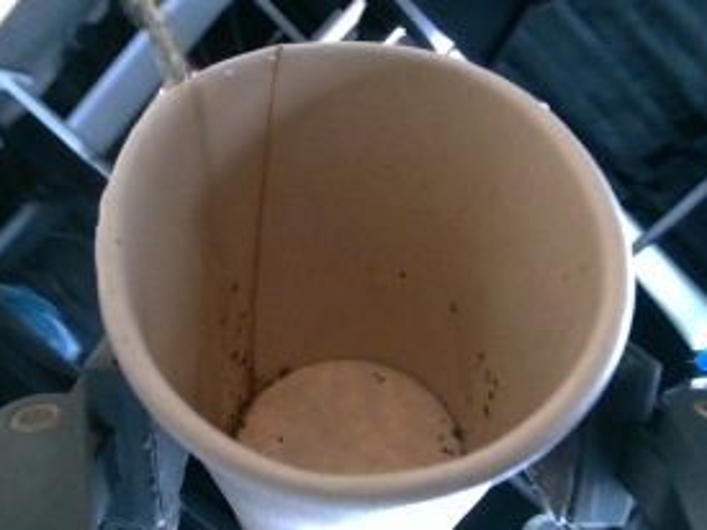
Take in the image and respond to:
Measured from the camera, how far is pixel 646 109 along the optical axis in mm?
2192

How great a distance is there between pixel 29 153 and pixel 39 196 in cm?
46.2

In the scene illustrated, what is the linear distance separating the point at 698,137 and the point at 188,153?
259.9 cm

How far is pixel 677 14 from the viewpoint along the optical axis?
2.034 meters

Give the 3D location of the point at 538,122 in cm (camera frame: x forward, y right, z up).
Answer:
(8.0, 2.5, 2.0)

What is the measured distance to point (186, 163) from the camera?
8.3 centimetres

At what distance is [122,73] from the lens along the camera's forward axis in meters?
1.821

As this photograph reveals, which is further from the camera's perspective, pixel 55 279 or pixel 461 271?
pixel 55 279

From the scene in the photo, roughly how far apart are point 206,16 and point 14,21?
590mm

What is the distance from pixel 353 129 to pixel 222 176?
23 millimetres

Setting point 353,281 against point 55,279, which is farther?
point 55,279

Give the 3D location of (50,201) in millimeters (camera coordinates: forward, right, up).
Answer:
(1674, -962, 200)

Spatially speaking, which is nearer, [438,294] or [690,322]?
[438,294]

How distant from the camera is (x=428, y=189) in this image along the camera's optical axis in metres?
0.098

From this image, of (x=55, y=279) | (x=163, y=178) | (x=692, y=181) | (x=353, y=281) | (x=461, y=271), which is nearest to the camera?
(x=163, y=178)

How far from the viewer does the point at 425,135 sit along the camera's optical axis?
3.64 inches

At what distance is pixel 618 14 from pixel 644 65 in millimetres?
226

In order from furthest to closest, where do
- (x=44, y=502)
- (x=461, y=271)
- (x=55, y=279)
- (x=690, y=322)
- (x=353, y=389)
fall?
(x=690, y=322)
(x=55, y=279)
(x=353, y=389)
(x=461, y=271)
(x=44, y=502)

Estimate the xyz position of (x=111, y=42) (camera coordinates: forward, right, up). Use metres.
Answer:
(1.963, -0.887, 0.818)

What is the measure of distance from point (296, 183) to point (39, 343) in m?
1.403

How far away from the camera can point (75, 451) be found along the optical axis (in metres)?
0.058

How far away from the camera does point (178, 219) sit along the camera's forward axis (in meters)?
0.085

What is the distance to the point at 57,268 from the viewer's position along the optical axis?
201.9cm
